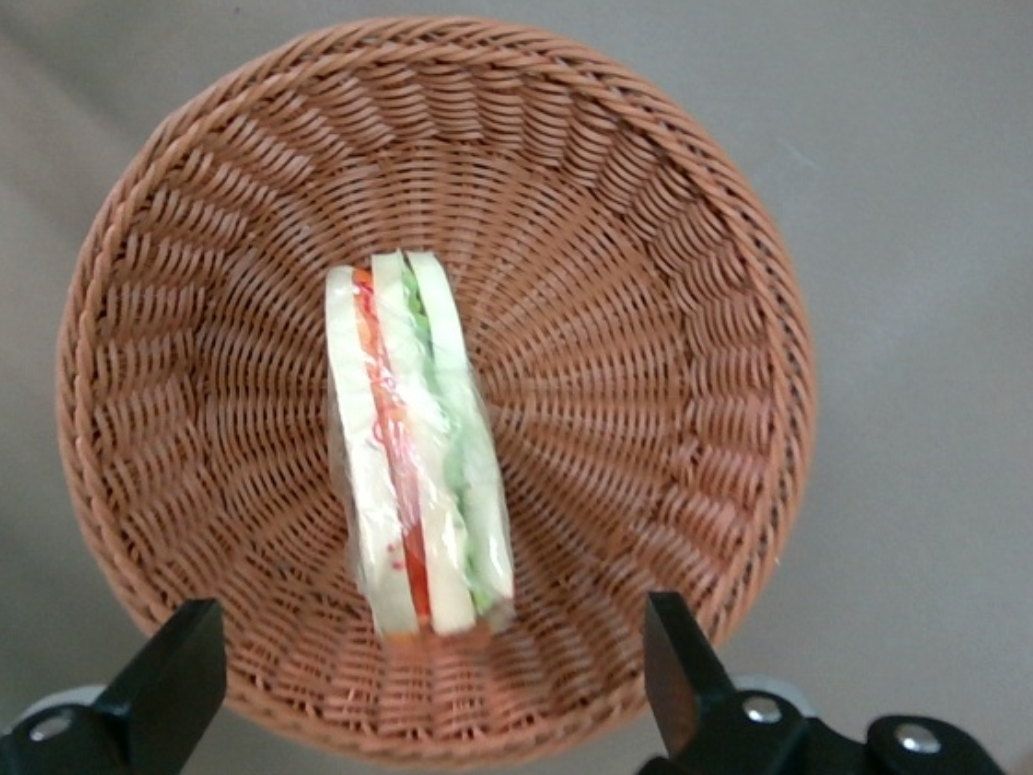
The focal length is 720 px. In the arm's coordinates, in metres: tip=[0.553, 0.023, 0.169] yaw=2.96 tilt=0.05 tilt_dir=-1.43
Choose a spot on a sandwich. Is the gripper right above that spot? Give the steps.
Sandwich: pixel (417, 448)
Going straight down, the gripper lands at: (447, 482)
Offset right in the picture ≈ -0.010 m
Offset up in the picture ≈ 0.008 m
Picture right, in the arm's axes = (cos(yaw), sin(yaw)) = (cos(2.96), sin(2.96)) = (-0.984, 0.181)
Picture up, in the arm's axes = (-sin(yaw), cos(yaw)) = (-0.181, -0.984)
Move = offset right · picture right + offset up · picture up = -0.010 · (-0.984, 0.181) + 0.008 · (-0.181, -0.984) = (0.008, -0.010) m
New position = tip + move = (0.553, 0.023) + (0.008, -0.010) = (0.561, 0.013) m
Distance to move = √(0.008² + (-0.010)²) = 0.013 m
Lined up (within 0.02 m)? 0.013 < 0.02, so yes
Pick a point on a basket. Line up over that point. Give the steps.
Basket: pixel (661, 260)
Going straight down, the gripper lands at: (447, 482)
Offset right in the picture ≈ 0.089 m
Offset up in the picture ≈ 0.069 m
Picture right, in the arm's axes = (cos(yaw), sin(yaw)) = (cos(2.96), sin(2.96)) = (-0.984, 0.181)
Picture up, in the arm's axes = (-sin(yaw), cos(yaw)) = (-0.181, -0.984)
Move = offset right · picture right + offset up · picture up = 0.089 · (-0.984, 0.181) + 0.069 · (-0.181, -0.984) = (-0.100, -0.052) m
New position = tip + move = (0.553, 0.023) + (-0.100, -0.052) = (0.453, -0.029) m
Distance to move = √((-0.100)² + (-0.052)²) = 0.113 m
Lined up already (within 0.02 m)? 0.113 ≥ 0.02, so no
